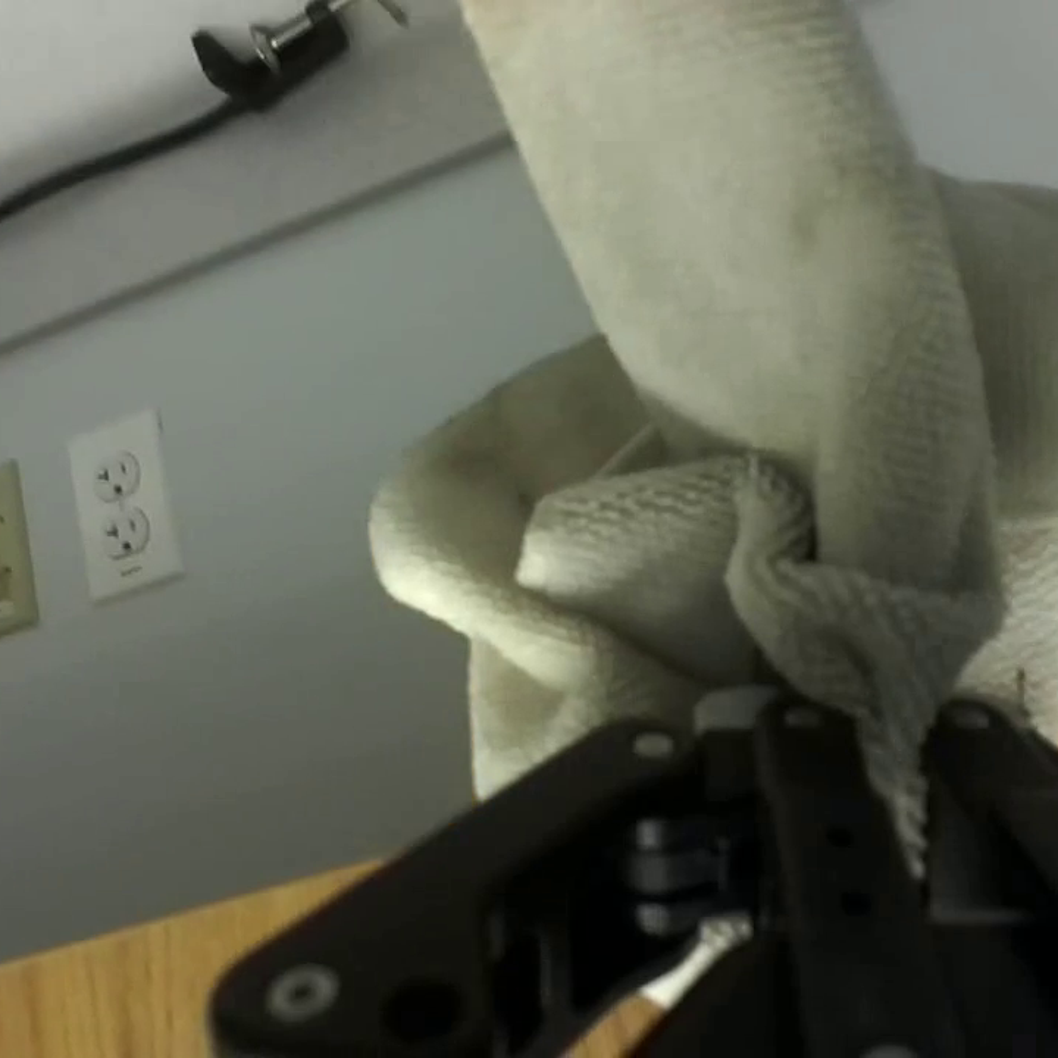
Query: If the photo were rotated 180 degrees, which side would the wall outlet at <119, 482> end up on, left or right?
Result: Right
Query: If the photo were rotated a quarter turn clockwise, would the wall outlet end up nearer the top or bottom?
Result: Top
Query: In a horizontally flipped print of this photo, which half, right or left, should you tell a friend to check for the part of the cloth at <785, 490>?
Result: Left
